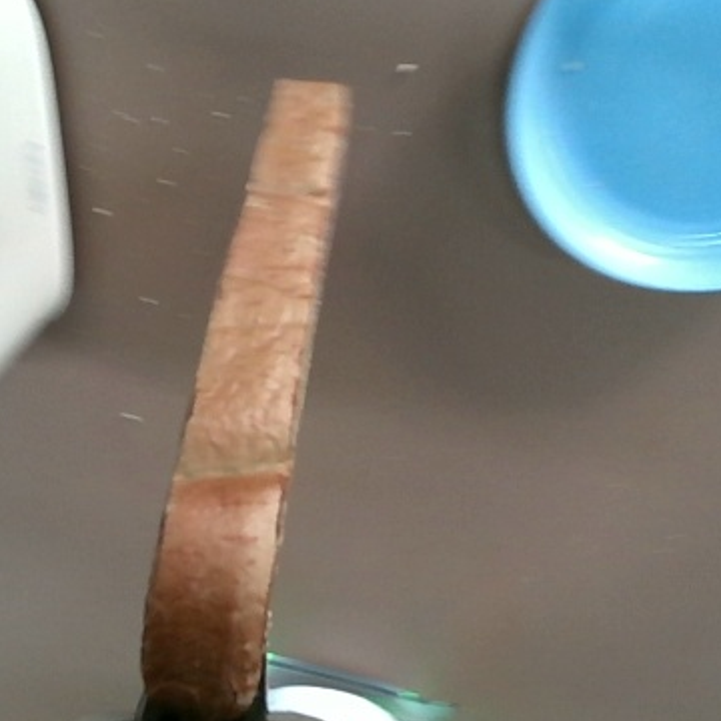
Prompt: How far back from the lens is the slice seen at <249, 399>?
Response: 5.0in

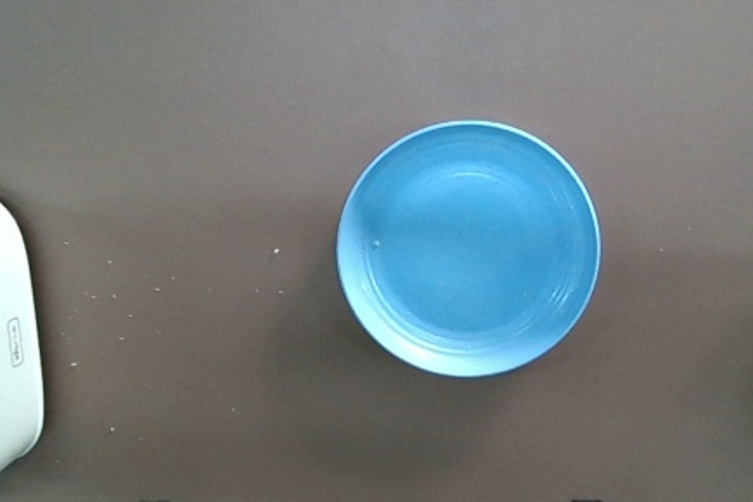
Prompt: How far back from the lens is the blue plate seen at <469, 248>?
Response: 20.7in

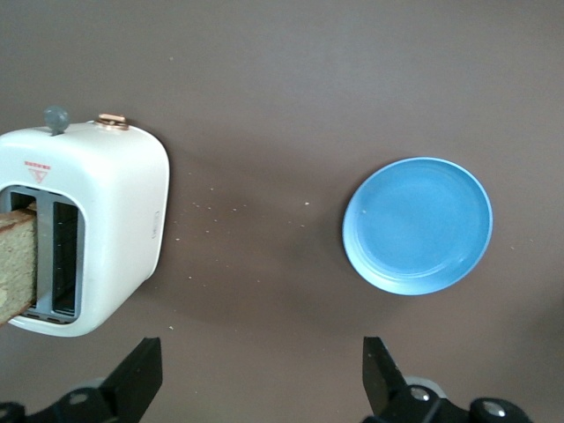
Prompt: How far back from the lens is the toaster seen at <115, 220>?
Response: 13.6in

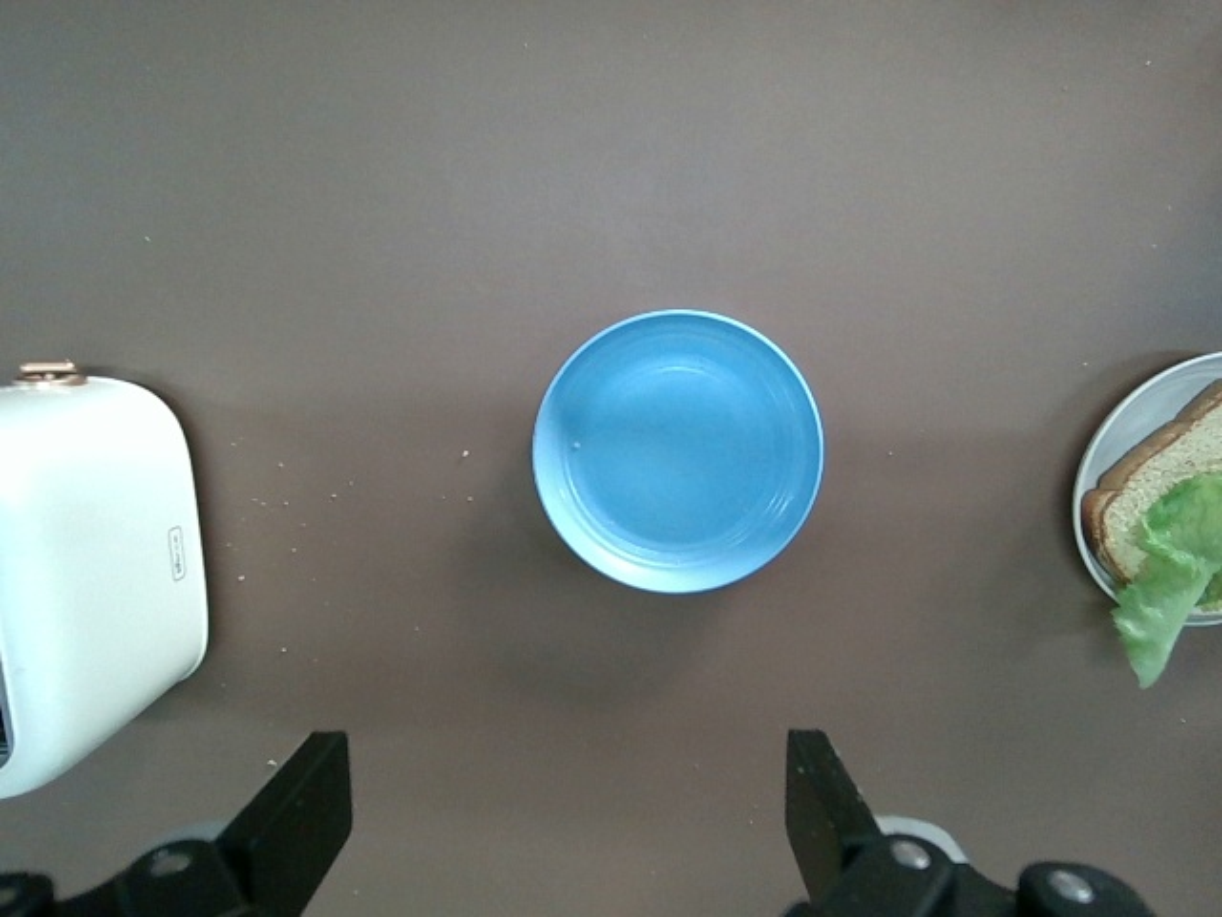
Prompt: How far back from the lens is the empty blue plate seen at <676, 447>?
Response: 20.7in

